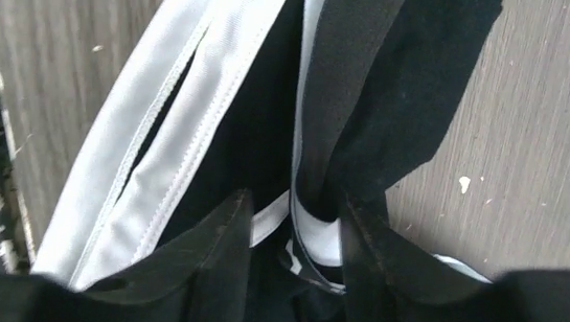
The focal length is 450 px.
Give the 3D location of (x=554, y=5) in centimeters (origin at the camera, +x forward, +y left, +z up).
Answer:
(20.4, -12.7, 7.3)

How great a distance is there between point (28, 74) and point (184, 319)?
0.090 meters

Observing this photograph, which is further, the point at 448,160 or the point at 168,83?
the point at 448,160

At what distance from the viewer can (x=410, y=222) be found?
0.219 m

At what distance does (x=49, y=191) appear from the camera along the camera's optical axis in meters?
0.137

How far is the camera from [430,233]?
0.756ft

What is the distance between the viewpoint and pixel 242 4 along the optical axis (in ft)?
0.436

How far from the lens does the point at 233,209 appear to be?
12.4cm

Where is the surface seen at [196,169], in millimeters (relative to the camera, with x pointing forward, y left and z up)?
(146, 28, -3)

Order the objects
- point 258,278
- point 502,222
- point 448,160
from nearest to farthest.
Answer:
1. point 258,278
2. point 448,160
3. point 502,222

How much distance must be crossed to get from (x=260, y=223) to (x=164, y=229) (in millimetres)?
32

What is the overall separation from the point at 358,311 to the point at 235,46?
0.273 feet

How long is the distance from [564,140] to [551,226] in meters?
0.065

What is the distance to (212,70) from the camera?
5.44 inches

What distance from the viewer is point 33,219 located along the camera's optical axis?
139mm

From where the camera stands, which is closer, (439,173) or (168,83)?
(168,83)

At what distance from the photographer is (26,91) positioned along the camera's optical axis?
0.405ft
